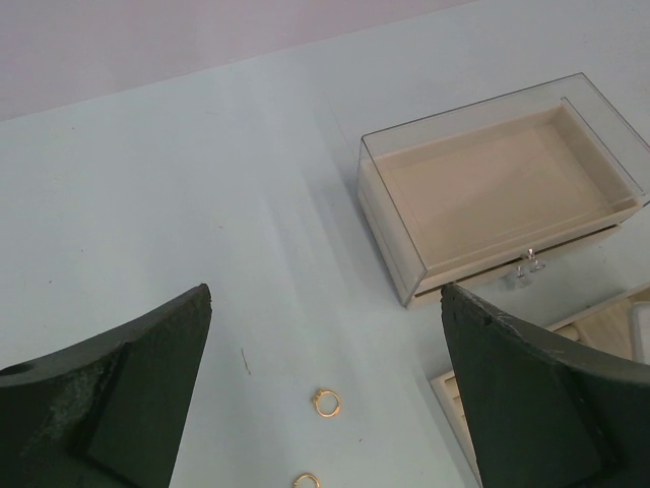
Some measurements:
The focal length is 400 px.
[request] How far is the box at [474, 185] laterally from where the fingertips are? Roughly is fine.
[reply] right by 150 mm
